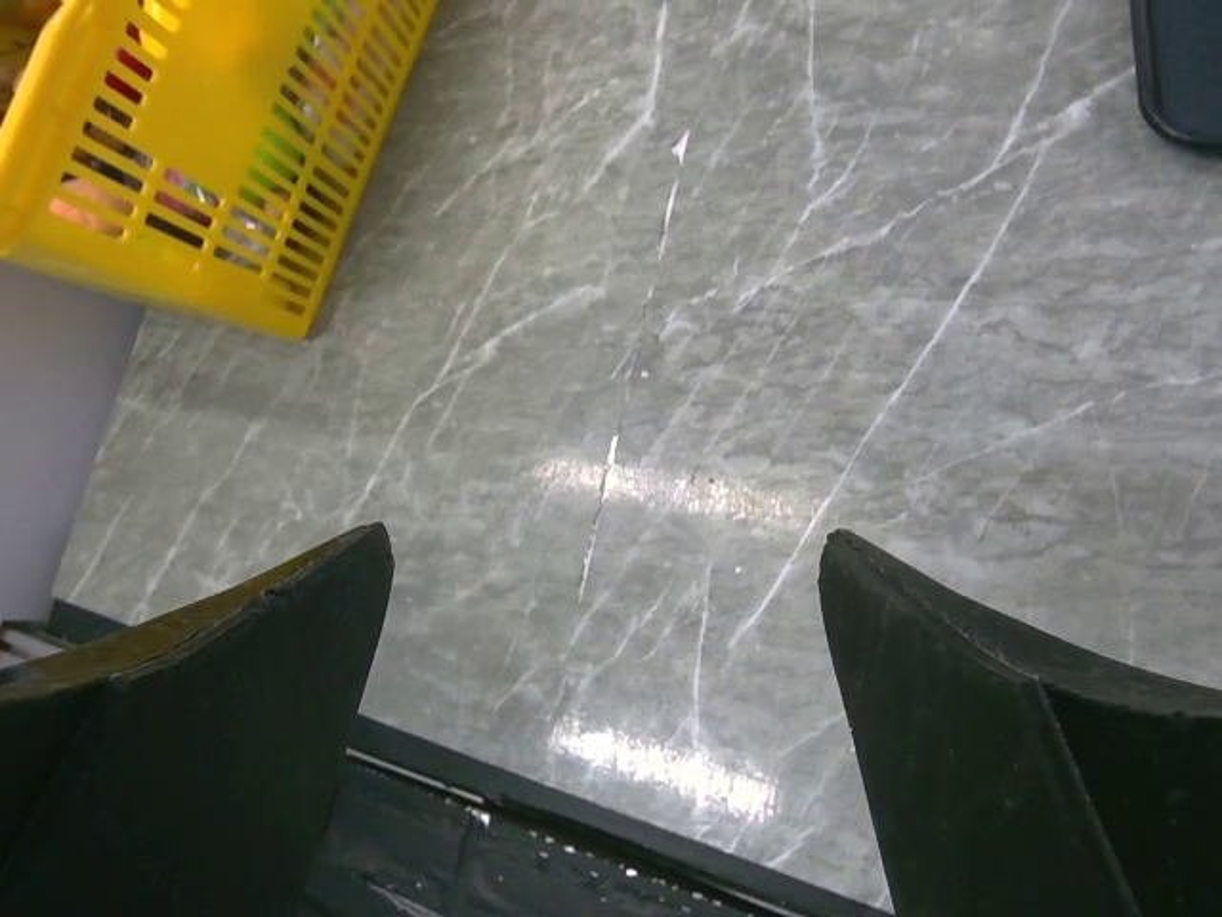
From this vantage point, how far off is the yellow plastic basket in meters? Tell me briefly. Somewhere near 0.476 meters.
